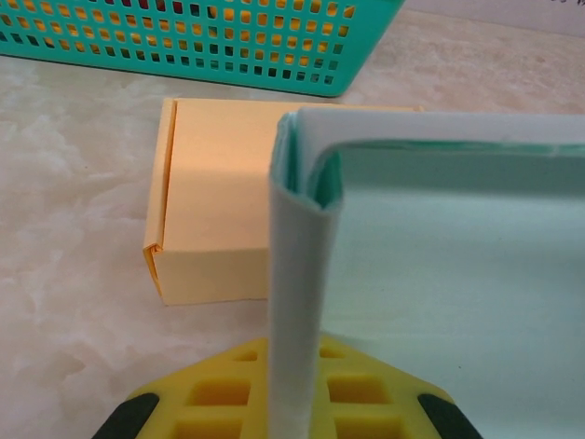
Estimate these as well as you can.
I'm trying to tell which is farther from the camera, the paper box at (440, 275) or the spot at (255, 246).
The spot at (255, 246).
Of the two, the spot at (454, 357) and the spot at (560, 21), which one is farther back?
The spot at (560, 21).
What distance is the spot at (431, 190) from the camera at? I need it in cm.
7.8 cm.
